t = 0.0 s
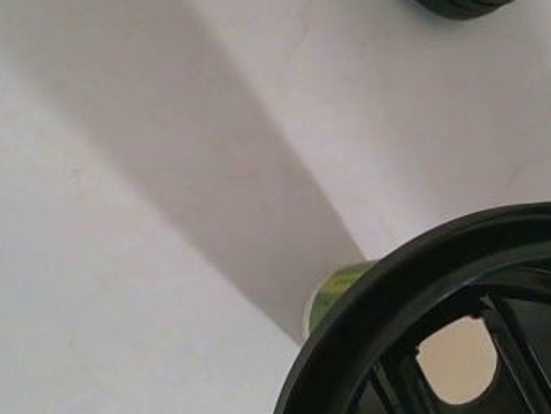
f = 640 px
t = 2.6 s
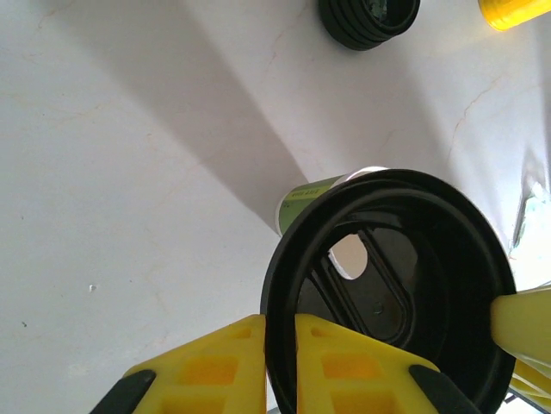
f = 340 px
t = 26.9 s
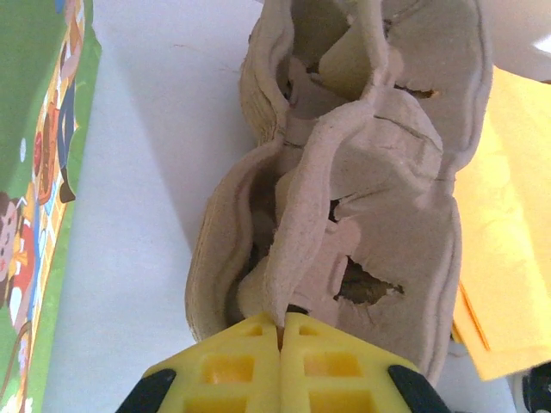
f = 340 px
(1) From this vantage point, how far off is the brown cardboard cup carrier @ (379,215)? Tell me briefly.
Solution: 124 millimeters, roughly.
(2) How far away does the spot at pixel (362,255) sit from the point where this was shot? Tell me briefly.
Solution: I'd say 126 millimeters.
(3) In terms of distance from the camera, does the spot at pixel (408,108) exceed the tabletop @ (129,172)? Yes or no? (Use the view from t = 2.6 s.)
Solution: yes
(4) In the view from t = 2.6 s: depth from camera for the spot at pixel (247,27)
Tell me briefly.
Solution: It's roughly 316 millimeters from the lens.
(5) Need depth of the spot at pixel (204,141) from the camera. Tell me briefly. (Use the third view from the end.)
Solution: Close to 324 millimeters.
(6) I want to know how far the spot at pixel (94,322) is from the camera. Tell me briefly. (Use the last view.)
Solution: 162 millimeters or so.
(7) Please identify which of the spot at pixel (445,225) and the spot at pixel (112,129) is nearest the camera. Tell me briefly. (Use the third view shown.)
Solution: The spot at pixel (445,225), by the look of it.
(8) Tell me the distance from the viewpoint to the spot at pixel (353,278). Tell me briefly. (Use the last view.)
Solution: It's 127 millimeters away.
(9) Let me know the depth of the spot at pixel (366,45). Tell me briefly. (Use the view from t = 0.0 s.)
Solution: About 366 millimeters from the camera.
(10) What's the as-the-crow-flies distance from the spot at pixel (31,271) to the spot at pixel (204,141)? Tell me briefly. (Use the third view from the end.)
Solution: About 103 millimeters apart.
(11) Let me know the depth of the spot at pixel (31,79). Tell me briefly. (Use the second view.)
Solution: 245 millimeters, roughly.
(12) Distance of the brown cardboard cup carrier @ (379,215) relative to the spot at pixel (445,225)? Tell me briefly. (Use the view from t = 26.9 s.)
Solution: 22 millimeters
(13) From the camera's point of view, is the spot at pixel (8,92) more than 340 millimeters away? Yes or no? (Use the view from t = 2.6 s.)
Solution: no
